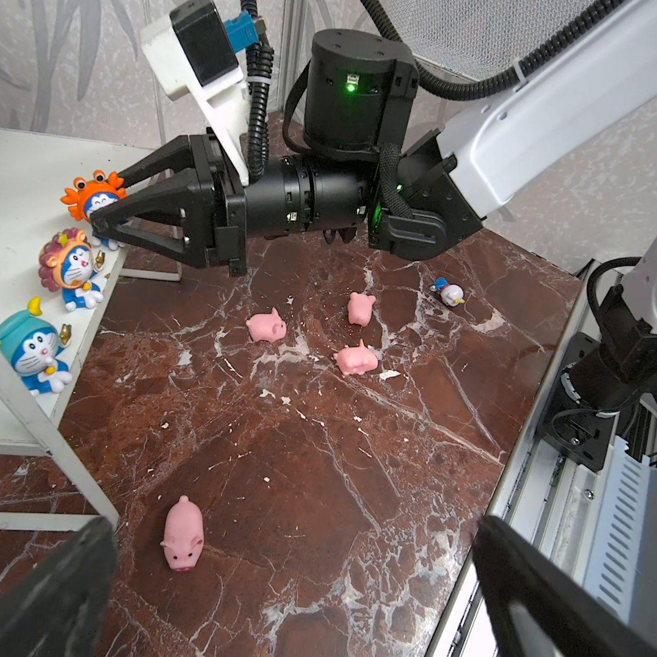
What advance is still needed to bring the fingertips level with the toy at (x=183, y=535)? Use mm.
135 millimeters.
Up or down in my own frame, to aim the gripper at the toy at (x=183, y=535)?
Down.
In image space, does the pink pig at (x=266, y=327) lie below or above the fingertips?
Above.
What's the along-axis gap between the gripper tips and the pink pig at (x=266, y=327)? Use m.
0.334 meters.
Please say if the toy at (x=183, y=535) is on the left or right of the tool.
Left.
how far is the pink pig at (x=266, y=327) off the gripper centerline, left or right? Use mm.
30 millimeters to the left.
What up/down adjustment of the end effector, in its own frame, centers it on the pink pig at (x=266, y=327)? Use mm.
111 millimeters down.
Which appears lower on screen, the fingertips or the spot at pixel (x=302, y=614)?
The spot at pixel (x=302, y=614).
